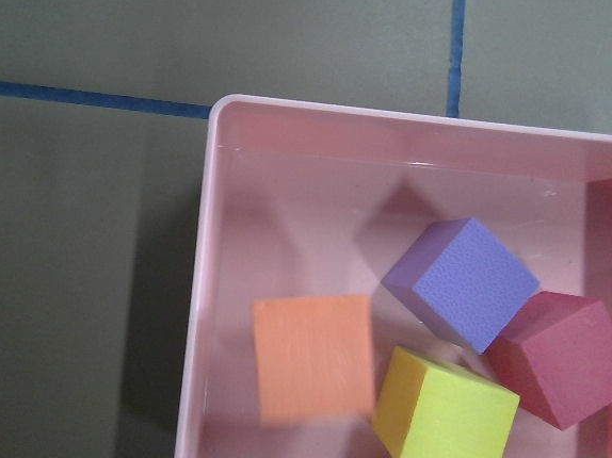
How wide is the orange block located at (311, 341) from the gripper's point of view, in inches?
Looks like 2.6 in.

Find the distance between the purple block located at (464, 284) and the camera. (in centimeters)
Roughly 30.8 cm from the viewpoint.

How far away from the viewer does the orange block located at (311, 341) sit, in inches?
Approximately 11.3 in.

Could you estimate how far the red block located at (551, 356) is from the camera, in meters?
Looks like 0.310 m.

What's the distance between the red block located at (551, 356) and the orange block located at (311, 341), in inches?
6.1 in or so.

